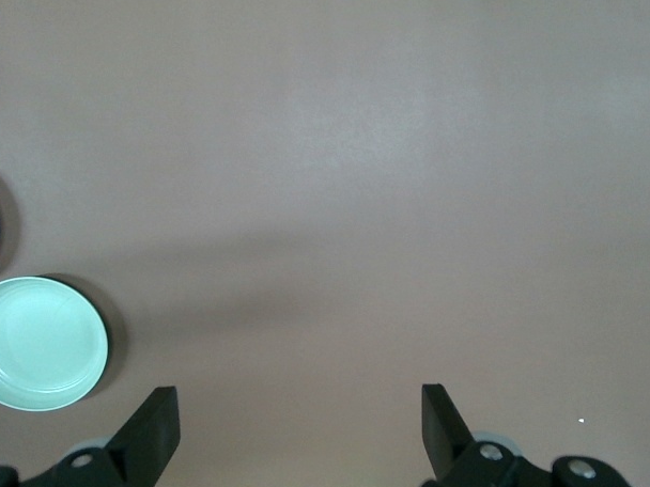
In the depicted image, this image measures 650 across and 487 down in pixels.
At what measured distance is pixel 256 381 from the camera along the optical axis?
25.17 inches

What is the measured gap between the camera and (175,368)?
2.065 feet

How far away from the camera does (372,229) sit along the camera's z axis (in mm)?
609

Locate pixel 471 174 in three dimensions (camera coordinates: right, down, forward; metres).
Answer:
(0.216, -0.101, 0.604)

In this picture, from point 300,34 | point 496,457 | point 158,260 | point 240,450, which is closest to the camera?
point 496,457

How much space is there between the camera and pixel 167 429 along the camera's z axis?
0.456 feet

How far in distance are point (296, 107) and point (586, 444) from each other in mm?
724

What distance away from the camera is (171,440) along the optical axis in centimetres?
14.4

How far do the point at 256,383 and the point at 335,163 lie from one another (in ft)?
1.167

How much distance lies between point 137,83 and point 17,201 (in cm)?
23.6

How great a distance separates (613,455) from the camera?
2.282 ft

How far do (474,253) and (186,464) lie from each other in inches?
21.98

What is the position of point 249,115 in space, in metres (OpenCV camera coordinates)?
(-0.105, -0.178, 0.574)

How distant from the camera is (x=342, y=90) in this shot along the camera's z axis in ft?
1.885

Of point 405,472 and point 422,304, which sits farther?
point 405,472

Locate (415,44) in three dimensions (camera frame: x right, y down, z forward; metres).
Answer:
(0.126, -0.278, 0.569)

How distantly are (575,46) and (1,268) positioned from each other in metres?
0.881

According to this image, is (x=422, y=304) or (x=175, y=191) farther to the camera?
(x=422, y=304)

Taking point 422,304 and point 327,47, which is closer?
point 327,47

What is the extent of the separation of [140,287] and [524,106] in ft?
2.027

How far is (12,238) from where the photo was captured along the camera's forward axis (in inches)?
23.01

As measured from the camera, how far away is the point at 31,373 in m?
0.609

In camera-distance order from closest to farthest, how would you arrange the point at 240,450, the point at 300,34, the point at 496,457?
the point at 496,457, the point at 300,34, the point at 240,450
